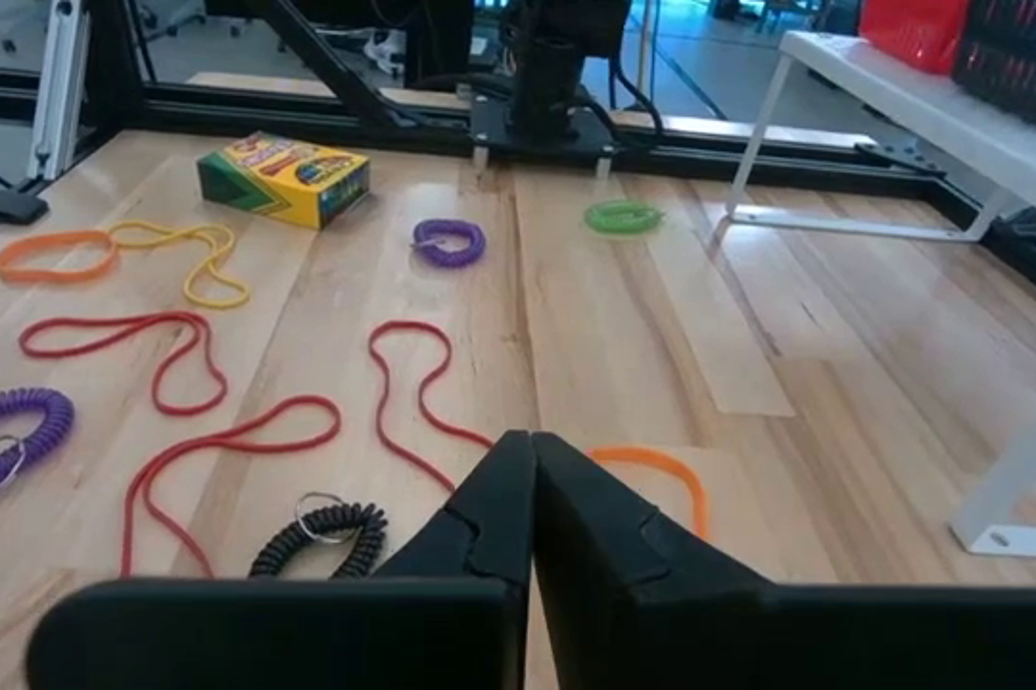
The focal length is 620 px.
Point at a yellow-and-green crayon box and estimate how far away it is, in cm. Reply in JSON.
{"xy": [290, 181], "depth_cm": 41.5}
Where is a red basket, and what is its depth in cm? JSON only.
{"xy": [927, 39], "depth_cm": 34.0}
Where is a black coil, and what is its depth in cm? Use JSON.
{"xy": [338, 518], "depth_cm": 23.2}
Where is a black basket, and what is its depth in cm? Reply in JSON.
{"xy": [1029, 48], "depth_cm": 27.9}
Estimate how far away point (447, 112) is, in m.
0.588
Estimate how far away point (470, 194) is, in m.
0.490
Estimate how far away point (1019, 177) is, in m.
0.238
